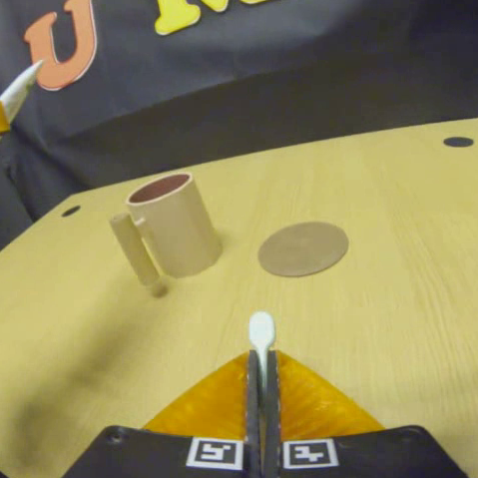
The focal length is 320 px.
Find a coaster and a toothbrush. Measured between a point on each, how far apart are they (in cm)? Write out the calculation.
Coaster: at (302, 248), depth ≈ 32.1 cm
Toothbrush: at (261, 329), depth ≈ 14.6 cm
Offset across the image ≈ 4.5 cm
Depth offset = 32.1 − 14.6 = 17.5 cm
Distance = √(offset across the image² + depth offset²) = √(4.5² + 17.5²) = 18.1 cm
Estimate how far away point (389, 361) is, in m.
0.177
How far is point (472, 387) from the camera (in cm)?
13.4
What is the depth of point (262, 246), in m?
0.343
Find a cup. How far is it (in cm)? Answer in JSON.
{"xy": [174, 226], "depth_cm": 29.8}
